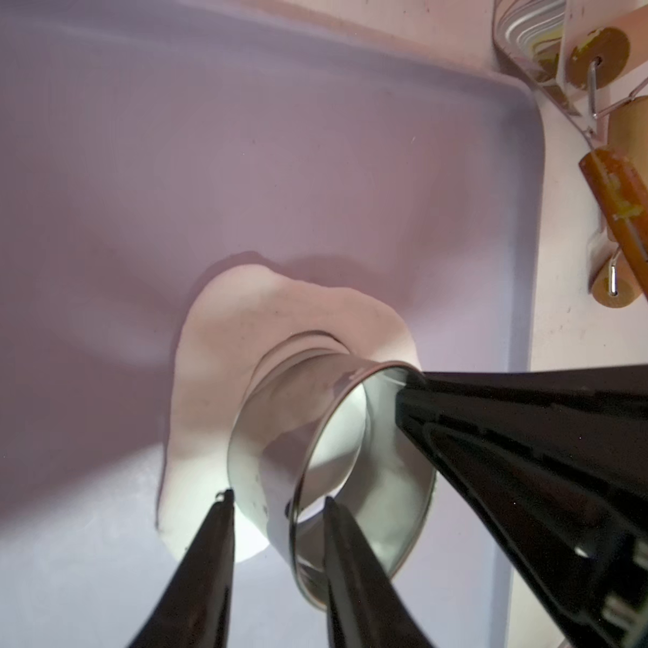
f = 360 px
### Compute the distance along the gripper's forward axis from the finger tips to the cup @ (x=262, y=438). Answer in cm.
2.4 cm.

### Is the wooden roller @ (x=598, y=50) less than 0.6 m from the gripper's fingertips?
Yep.

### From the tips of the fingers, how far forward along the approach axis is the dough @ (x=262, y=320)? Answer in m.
0.050 m.

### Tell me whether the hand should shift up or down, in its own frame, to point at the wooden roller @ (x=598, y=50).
Up.

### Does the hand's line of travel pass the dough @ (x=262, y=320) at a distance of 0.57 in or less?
Nope.

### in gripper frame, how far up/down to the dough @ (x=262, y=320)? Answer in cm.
Up 3.1 cm.

